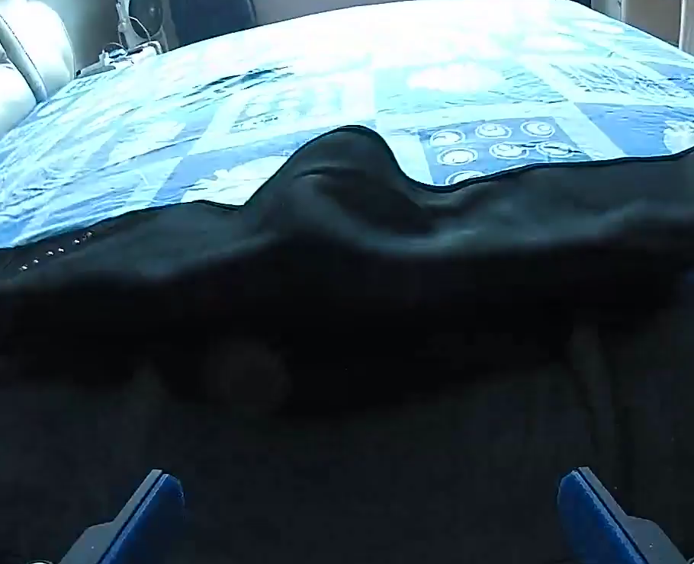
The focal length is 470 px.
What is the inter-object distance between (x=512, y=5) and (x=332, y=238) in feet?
4.18

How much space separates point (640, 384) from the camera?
17.7cm

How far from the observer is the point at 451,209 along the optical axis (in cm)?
30.1

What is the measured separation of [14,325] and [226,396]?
0.20 metres

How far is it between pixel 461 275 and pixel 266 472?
128 mm

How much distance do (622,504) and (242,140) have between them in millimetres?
486

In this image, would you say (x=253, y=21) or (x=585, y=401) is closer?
(x=585, y=401)

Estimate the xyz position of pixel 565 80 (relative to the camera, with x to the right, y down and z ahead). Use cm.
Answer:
(27.7, -27.4, 52.6)

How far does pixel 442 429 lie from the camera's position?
183 millimetres

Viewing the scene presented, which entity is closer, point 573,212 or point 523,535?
point 523,535

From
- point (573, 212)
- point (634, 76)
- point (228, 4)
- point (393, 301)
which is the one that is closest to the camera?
point (393, 301)

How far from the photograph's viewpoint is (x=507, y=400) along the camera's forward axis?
0.19 meters

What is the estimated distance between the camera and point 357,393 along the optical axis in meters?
0.20

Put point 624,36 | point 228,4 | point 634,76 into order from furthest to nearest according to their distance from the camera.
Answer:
1. point 228,4
2. point 624,36
3. point 634,76

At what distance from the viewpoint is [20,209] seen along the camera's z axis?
54.7 cm

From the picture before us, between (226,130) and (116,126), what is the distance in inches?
13.02

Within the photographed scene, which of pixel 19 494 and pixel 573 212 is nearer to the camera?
pixel 19 494

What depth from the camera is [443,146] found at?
0.40 m

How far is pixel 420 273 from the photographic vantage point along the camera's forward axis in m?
0.22

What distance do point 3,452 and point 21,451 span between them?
0.057 ft

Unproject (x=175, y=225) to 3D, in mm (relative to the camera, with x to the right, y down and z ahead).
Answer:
(-127, -45, 333)

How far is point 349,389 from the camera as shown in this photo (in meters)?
0.21

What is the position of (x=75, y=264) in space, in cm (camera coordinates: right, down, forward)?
(-18.7, -1.8, 28.4)
